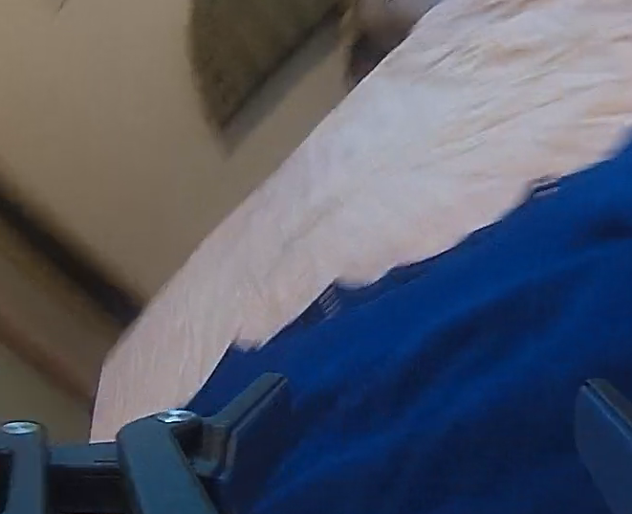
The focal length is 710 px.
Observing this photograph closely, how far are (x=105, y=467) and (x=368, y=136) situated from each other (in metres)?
0.623

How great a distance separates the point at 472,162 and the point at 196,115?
123.8cm

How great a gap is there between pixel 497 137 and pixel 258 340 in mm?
239

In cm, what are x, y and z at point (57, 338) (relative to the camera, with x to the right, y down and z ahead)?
(-65.5, 20.6, 171.1)

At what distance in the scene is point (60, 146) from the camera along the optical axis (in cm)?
159.8

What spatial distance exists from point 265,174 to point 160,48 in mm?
392

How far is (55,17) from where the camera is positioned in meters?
1.518

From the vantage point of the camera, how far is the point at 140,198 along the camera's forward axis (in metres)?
1.665

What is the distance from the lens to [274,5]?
5.129 ft

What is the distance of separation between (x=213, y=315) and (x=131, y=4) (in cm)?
111.4

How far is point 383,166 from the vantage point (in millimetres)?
606

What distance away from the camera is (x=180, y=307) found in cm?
79.1

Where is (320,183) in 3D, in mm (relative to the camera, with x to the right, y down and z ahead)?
(4, -72, 703)

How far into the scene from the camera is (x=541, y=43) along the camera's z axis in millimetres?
526

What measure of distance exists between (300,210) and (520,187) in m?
0.312

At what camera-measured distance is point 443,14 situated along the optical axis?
78.4 centimetres

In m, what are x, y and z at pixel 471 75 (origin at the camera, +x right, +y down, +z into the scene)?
(0.133, -0.158, 0.594)

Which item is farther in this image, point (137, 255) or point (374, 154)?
point (137, 255)

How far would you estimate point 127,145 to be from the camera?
162.7cm
